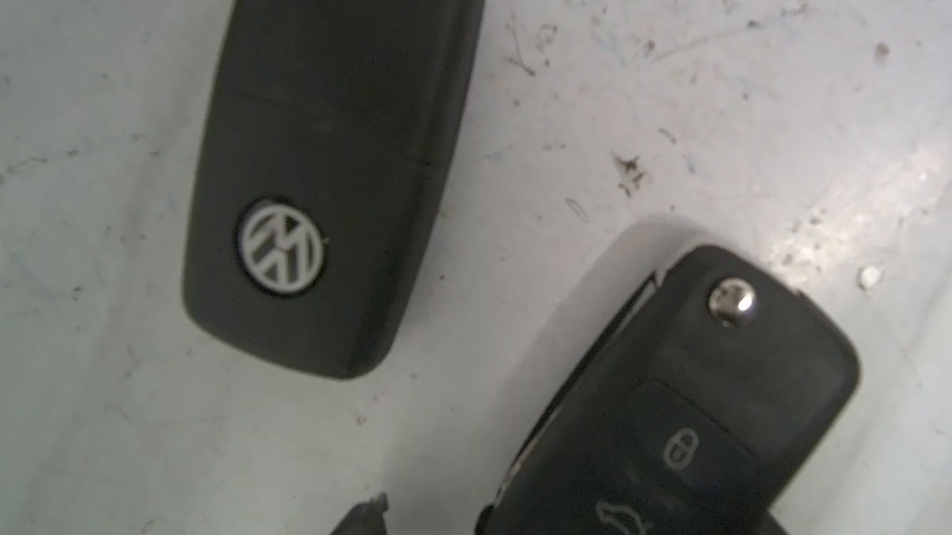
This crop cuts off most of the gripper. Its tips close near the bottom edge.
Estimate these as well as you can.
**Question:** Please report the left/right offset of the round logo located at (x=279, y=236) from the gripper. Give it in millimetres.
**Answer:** left by 35 millimetres

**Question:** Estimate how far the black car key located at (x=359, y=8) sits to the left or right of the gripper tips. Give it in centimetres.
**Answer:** left by 2.3 centimetres

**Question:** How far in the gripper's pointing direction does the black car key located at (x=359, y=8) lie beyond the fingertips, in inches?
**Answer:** 0.5 inches

